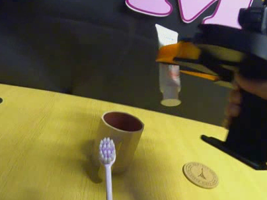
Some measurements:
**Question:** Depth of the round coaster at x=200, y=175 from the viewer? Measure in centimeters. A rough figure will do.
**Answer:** 41 centimeters.

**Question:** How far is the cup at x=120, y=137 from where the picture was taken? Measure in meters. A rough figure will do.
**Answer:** 0.31 meters.

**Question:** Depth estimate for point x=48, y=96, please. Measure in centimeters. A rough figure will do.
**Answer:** 57 centimeters.

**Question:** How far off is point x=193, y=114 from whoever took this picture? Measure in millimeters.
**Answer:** 666 millimeters.

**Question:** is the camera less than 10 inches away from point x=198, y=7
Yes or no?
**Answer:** No.

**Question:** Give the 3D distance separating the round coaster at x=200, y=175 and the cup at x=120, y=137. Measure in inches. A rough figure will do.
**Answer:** 9 inches.

